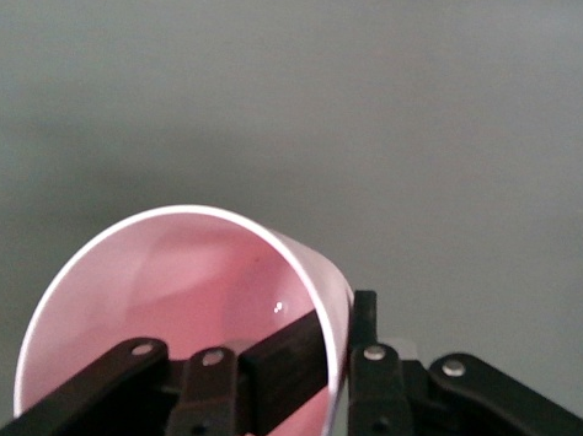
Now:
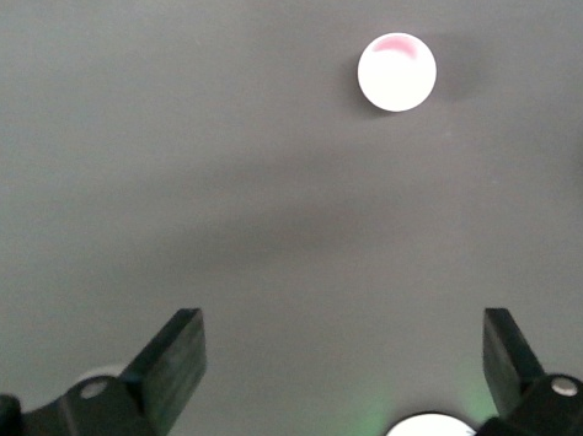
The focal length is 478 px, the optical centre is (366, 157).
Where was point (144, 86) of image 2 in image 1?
[310, 76]
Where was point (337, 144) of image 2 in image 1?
[475, 189]
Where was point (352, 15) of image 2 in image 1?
[538, 73]
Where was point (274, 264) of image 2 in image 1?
[367, 285]
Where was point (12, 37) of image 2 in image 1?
out of view
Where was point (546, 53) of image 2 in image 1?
out of view
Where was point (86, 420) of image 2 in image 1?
on the gripper
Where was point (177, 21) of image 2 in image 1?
[368, 25]
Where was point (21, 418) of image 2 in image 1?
on the gripper
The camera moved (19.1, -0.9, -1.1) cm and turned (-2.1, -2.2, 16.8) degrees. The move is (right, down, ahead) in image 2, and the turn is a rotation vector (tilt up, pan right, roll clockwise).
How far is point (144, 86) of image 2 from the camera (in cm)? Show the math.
Same point in image 1: (310, 76)
Lens distortion: small
With the camera's turn undone = (310, 76) rotated by (2.1, 2.2, -16.8) degrees = (304, 76)
Shift in x = 304 - 144 = 160 px
Pixels from centre = 304 - 366 = -62 px
Depth = (focal length * move right - pixels from centre * move ahead) / shift = (478 * 19.1 - (-62) * (-1.1)) / 160 = (9129.8 - 68.2) / 160 = 9061.6 / 160 = 56.6 cm
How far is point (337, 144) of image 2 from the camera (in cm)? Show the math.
Same point in image 1: (475, 189)
Lens distortion: small
With the camera's turn undone = (475, 189) rotated by (2.1, 2.2, -16.8) degrees = (496, 136)
Shift in x = 496 - 337 = 159 px
Pixels from centre = 496 - 366 = 130 px
Depth = (focal length * move right - pixels from centre * move ahead) / shift = (478 * 19.1 - 130 * (-1.1)) / 159 = (9129.8 - (-143)) / 159 = 9272.8 / 159 = 58.3 cm
